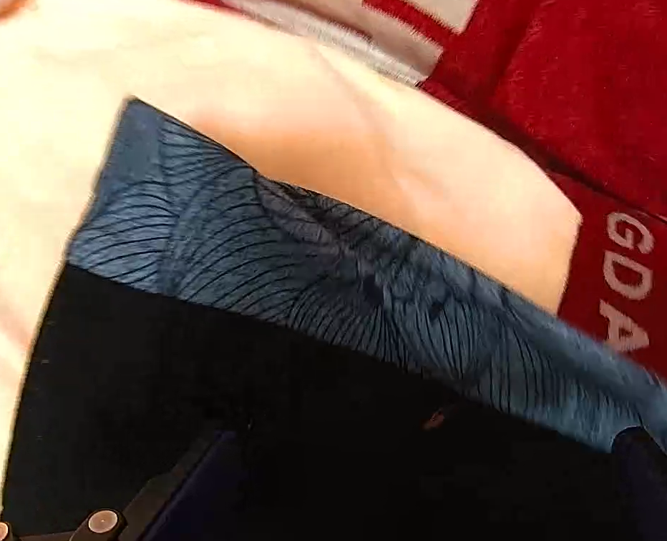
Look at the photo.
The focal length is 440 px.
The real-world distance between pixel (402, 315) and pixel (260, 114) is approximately 5 in.
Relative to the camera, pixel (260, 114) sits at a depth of 8 in.
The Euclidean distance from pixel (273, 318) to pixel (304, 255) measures 1 in.
